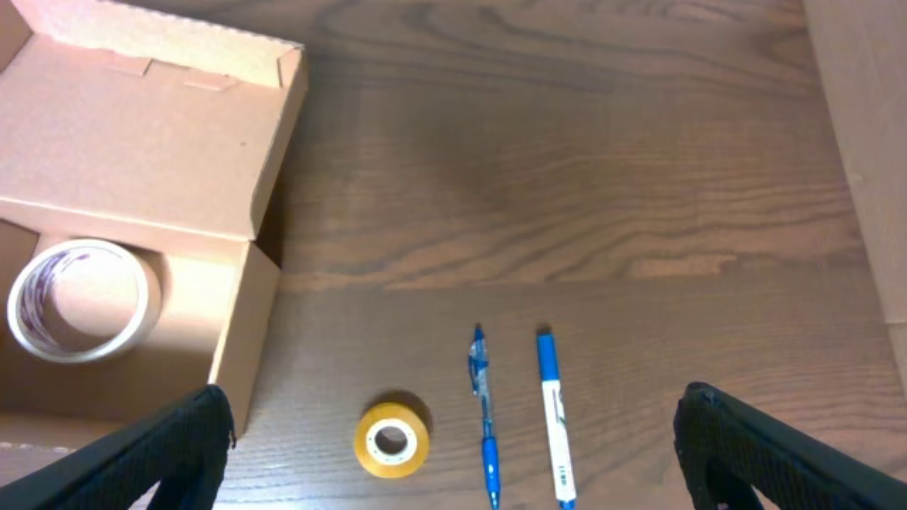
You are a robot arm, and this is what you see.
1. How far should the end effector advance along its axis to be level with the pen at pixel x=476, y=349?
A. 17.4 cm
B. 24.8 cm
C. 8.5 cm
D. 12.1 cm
B. 24.8 cm
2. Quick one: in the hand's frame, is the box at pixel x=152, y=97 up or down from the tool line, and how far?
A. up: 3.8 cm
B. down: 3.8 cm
A. up: 3.8 cm
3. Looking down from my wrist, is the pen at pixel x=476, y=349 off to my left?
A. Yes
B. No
B. No
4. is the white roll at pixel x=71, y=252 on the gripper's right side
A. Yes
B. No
B. No
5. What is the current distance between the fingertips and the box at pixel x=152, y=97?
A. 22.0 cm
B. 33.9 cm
B. 33.9 cm
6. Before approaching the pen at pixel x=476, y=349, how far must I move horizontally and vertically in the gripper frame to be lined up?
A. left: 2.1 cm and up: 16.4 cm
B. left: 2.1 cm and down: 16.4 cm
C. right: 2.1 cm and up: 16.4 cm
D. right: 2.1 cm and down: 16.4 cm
D. right: 2.1 cm and down: 16.4 cm
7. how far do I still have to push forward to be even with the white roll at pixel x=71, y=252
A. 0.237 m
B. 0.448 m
A. 0.237 m
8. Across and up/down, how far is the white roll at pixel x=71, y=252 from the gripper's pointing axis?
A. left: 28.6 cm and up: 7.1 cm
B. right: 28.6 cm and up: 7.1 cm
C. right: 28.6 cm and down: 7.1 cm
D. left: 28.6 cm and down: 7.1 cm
D. left: 28.6 cm and down: 7.1 cm
